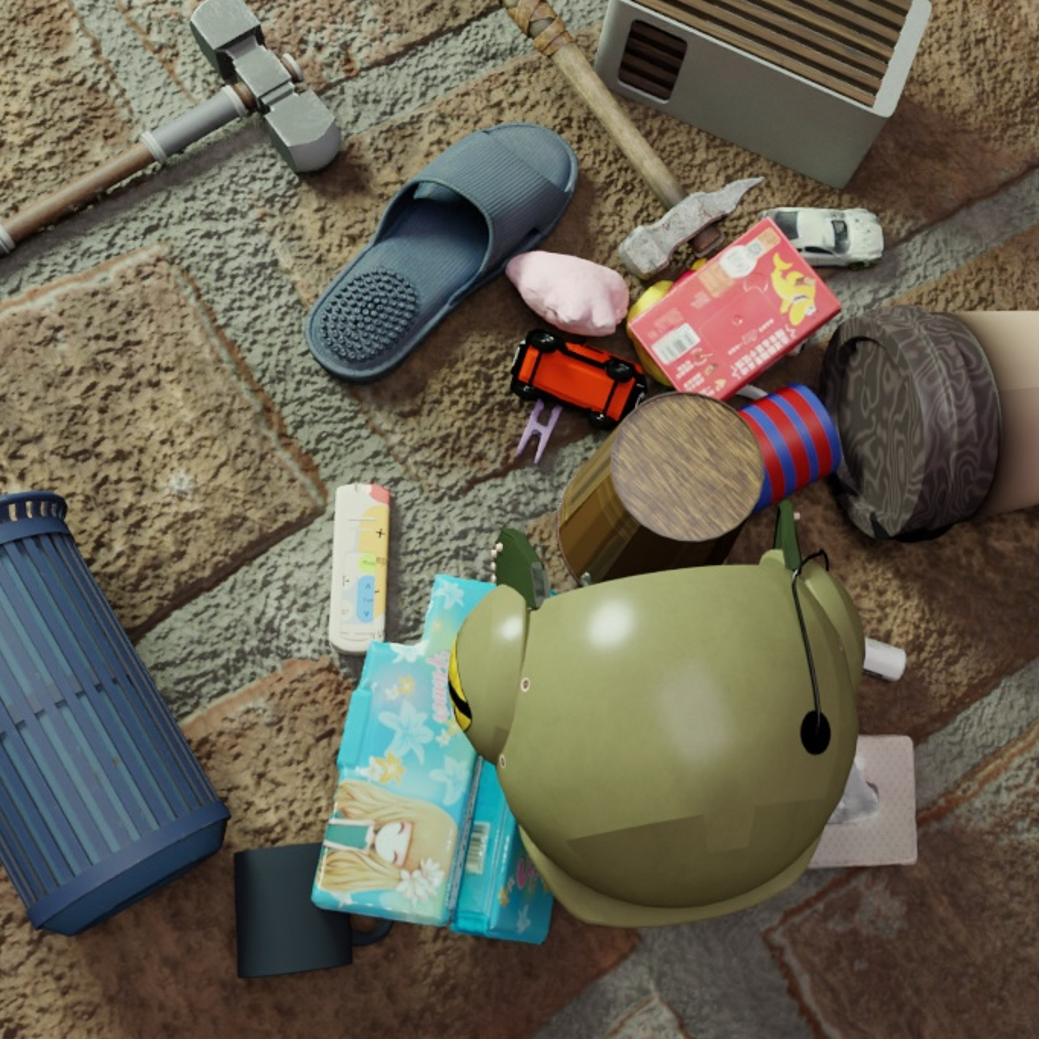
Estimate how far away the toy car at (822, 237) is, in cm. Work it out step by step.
Opposite edges: (762, 215), (876, 216)
True span parallel to the image plane ≈ 9.1 cm
Span in pixels = √((876 − 762)² + (216 − 215)²) = 114 px
Focal length ≈ 1400 px
Depth = focal length × true span / span in pixels = 1400 × 9.1 / 114 = 111.8 cm
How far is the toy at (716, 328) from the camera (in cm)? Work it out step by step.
Opposite edges: (661, 373), (805, 259)
True span parallel to the image plane ≈ 14.1 cm
Span in pixels = √((805 − 661)² + (373 − 259)²) = 184 px
Depth = focal length × true span / span in pixels = 1400 × 14.1 / 184 = 107.3 cm
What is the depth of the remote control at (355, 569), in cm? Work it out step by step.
Opposite edges: (363, 483), (355, 656)
True span parallel to the image plane ≈ 12.2 cm
Span in pixels = √((363 − 355)² + (656 − 483)²) = 173 px
Depth = focal length × true span / span in pixels = 1400 × 12.2 / 173 = 98.7 cm
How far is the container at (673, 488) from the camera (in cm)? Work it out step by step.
Opposite edges: (564, 491), (760, 490)
True span parallel to the image plane ≈ 13.5 cm
Span in pixels = √((760 − 564)² + (491 − 490)²) = 196 px
Depth = focal length × true span / span in pixels = 1400 × 13.5 / 196 = 96.4 cm
